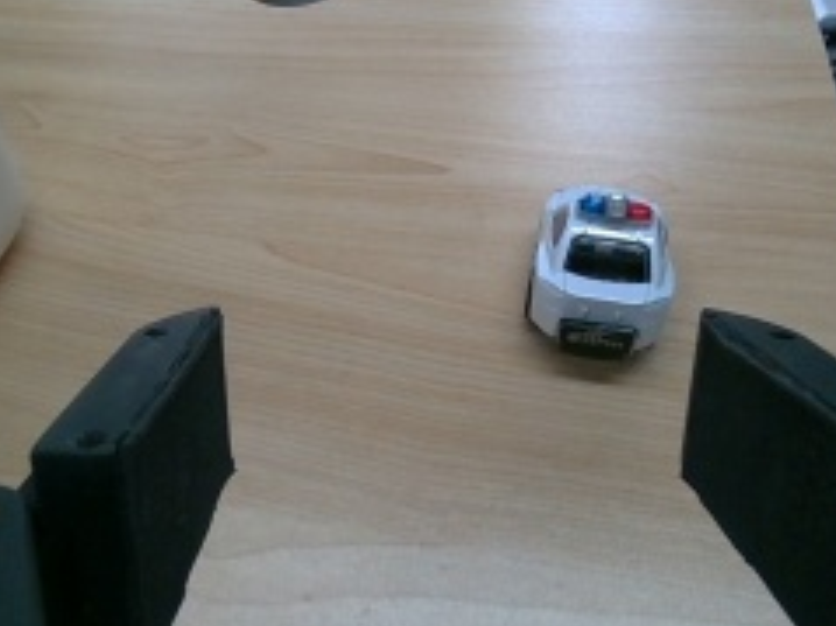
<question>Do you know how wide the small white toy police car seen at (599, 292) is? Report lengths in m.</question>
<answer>0.039 m.</answer>
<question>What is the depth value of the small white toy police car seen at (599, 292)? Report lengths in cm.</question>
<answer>21.1 cm.</answer>
